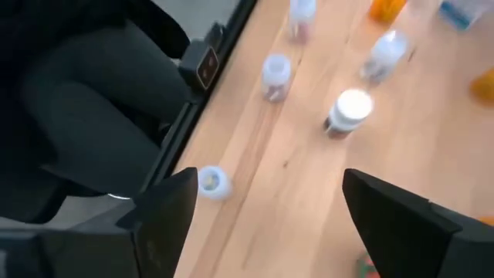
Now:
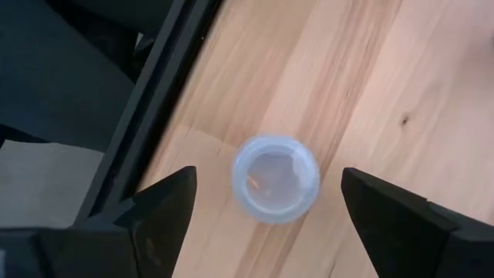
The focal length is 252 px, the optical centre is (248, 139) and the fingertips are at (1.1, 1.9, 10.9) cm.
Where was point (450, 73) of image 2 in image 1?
[305, 141]
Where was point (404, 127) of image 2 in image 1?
[284, 168]
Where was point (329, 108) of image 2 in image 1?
[249, 161]
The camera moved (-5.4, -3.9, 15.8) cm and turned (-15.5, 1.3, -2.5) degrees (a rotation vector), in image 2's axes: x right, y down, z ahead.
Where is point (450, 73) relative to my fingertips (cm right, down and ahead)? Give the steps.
In image 1: (305, 141)
Lens distortion: small
Without the rotation = (305, 141) rotated by (15.5, -1.3, 2.5) degrees = (302, 74)
Disparity in x = 302 − 450 = -148 px
Pixels from centre = 302 − 248 = 54 px
Depth = (focal length × move right − pixels from centre × move ahead) ÷ disparity = (252 × (-5.4) − 54 × 15.8) ÷ (-148) = (-1360.8 − 853.2) ÷ (-148) = -2214 ÷ (-148) = 15.0 cm
Right of the camera ≈ 12.2 cm
Down from the camera ≈ -4.0 cm
From the fingertips = (right, down, depth) − fingertips = (12.2, -4.0, 15.0) − (1.1, 1.9, 10.9) = (11.1, -5.9, 4.1) cm
Between the fingers? no
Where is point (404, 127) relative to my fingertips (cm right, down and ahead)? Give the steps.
In image 1: (284, 168)
Lens distortion: small
Without the rotation = (284, 168) rotated by (15.5, -1.3, 2.5) degrees = (279, 101)
Disparity in x = 279 − 404 = -125 px
Pixels from centre = 279 − 248 = 31 px
Depth = (focal length × move right − pixels from centre × move ahead) ÷ disparity = (252 × (-5.4) − 31 × 15.8) ÷ (-125) = (-1360.8 − 489.8) ÷ (-125) = -1850.6 ÷ (-125) = 14.8 cm
Right of the camera ≈ 9.3 cm
Down from the camera ≈ -0.8 cm
From the fingertips = (right, down, depth) − fingertips = (9.3, -0.8, 14.8) − (1.1, 1.9, 10.9) = (8.2, -2.7, 3.9) cm
Between the fingers? no
